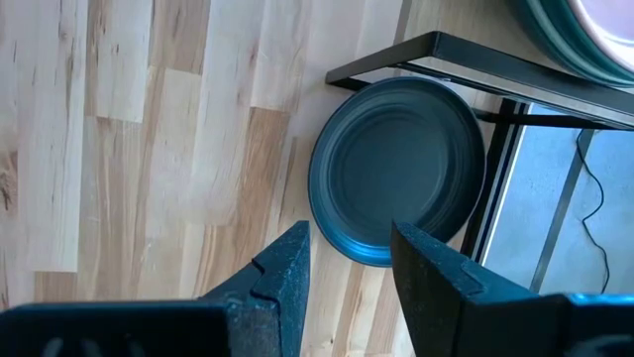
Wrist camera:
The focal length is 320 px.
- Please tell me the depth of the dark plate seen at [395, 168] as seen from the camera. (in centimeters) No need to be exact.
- 35 centimeters.
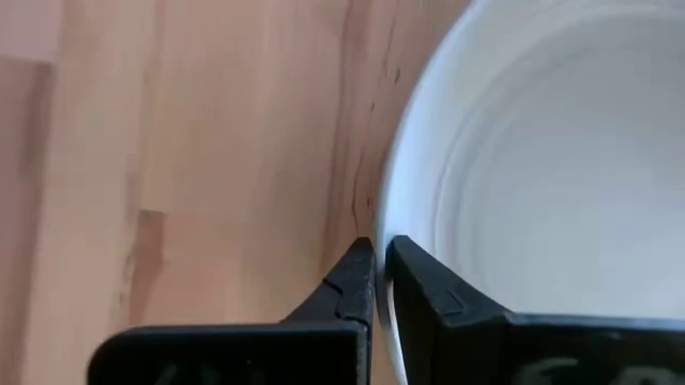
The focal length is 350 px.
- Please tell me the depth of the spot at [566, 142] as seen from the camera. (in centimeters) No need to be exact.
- 14 centimeters.
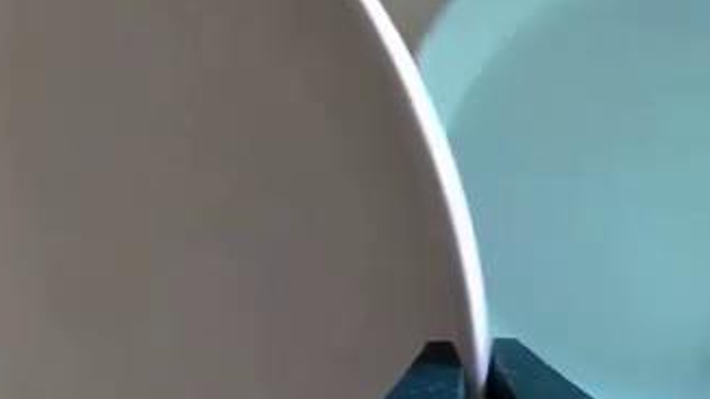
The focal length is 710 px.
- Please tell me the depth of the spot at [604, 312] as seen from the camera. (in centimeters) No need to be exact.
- 26 centimeters.
